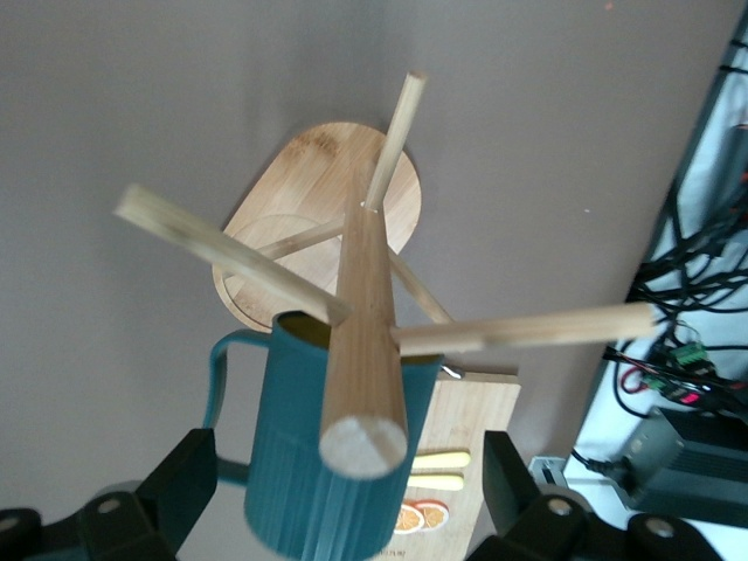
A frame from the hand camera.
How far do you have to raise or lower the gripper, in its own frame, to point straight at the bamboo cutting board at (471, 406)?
Down 4 in
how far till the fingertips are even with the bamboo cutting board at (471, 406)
12 in
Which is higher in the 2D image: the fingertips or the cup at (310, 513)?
The fingertips
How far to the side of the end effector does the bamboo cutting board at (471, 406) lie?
Right 4 in
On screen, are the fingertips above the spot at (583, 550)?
Yes
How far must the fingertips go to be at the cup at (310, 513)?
1 in
